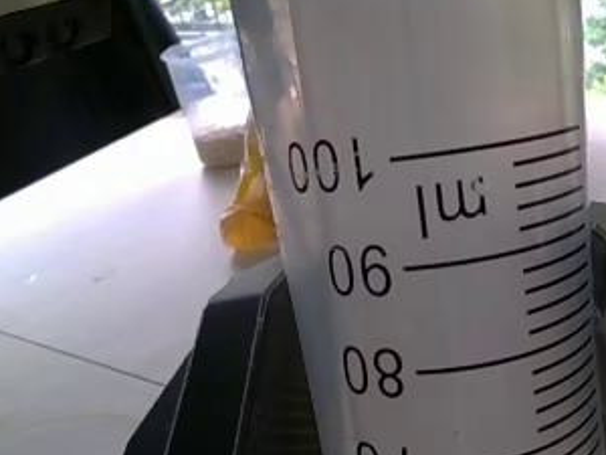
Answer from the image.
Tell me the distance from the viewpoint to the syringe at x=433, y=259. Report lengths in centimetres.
7.3 centimetres.
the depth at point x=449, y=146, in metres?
0.072 metres.
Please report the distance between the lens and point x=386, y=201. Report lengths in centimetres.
7.4 centimetres.
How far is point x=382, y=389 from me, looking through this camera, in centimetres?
7.9 centimetres.
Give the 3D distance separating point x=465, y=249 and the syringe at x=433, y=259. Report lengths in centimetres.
0.3 centimetres.
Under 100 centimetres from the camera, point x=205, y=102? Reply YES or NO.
YES.
